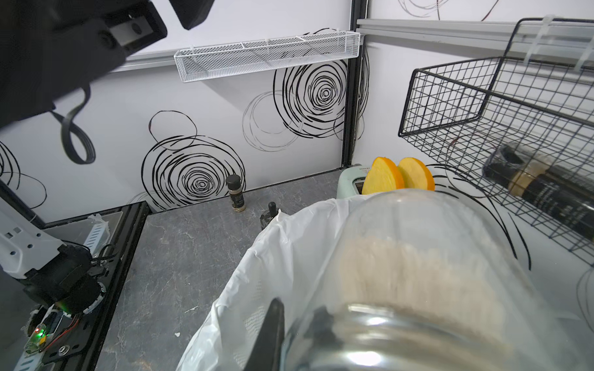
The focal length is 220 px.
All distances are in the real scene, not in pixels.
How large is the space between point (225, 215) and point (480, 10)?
27.22 inches

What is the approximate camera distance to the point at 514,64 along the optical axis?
297mm

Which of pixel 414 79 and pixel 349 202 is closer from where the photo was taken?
pixel 349 202

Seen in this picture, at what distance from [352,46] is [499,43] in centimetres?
34.6

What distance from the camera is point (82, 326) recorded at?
1.423ft

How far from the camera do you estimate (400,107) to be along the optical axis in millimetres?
575

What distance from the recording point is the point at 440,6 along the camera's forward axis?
0.409m

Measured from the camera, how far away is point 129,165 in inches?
25.75

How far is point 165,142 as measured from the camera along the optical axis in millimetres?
650

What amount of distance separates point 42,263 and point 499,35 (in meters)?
0.779

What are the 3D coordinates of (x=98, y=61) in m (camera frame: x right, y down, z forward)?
(-0.097, -0.056, 0.106)

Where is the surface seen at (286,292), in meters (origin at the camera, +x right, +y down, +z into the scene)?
(-0.011, 0.105, 0.231)

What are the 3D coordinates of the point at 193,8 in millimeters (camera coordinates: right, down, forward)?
(-66, -106, 138)

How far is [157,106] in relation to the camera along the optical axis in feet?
1.954

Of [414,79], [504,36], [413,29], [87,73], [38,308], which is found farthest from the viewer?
[38,308]

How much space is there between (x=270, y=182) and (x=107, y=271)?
0.504m

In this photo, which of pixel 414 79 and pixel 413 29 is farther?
pixel 413 29

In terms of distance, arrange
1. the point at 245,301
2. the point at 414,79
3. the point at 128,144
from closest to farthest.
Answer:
the point at 245,301 < the point at 414,79 < the point at 128,144

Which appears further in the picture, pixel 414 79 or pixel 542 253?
pixel 542 253

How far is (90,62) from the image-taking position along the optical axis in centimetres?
10.3

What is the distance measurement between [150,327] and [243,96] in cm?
56.5

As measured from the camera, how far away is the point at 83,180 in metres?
0.640

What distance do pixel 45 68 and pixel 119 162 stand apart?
2.282 feet
